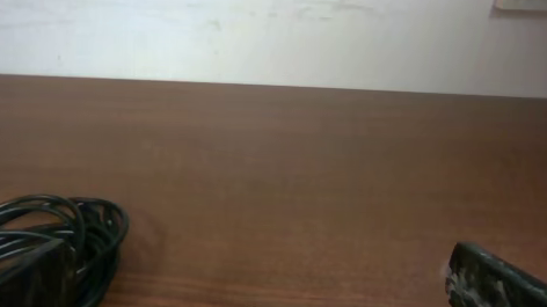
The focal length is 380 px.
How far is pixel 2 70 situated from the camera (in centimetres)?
61.5

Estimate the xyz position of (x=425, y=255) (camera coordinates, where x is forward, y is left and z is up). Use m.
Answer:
(0.330, -0.129, -0.086)

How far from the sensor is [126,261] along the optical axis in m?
0.308

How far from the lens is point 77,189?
379 millimetres

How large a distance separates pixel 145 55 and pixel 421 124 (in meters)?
0.440

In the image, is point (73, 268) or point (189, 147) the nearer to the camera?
point (73, 268)

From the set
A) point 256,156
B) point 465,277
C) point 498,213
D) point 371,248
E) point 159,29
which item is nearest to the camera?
point 465,277

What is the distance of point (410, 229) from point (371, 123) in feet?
0.685

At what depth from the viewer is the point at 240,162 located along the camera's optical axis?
1.417 feet

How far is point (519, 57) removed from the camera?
23.71 inches

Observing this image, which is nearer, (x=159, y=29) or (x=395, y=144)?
(x=395, y=144)

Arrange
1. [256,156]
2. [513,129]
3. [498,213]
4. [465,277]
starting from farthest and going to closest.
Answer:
[513,129] → [256,156] → [498,213] → [465,277]

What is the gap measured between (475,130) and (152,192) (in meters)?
0.431

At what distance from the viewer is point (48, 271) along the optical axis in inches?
3.28

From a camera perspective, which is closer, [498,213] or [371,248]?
[371,248]

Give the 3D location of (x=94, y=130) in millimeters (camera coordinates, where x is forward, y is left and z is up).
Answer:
(478, 233, 30)

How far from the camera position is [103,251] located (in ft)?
0.906

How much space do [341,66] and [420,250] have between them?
1.184 ft

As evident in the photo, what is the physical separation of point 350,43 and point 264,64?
141mm

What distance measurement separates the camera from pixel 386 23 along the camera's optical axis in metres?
0.576

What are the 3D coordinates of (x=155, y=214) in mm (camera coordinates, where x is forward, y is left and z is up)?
(355, 111, -58)

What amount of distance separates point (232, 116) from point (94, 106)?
206mm

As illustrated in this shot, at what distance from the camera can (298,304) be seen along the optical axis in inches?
11.18
